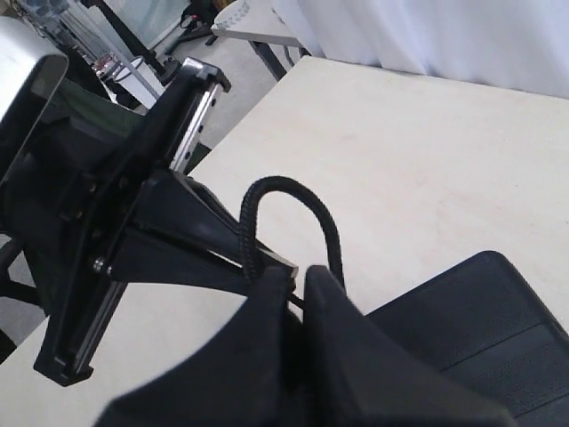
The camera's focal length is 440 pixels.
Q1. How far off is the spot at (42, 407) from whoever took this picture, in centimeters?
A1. It's 54 centimeters away.

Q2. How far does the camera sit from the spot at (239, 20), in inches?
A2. Around 40 inches.

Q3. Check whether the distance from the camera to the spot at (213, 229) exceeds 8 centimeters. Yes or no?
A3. Yes.

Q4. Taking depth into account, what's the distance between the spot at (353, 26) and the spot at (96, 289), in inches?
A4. I get 19 inches.

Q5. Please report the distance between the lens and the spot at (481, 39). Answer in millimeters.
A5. About 432 millimeters from the camera.

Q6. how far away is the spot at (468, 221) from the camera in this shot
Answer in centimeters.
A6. About 39 centimeters.

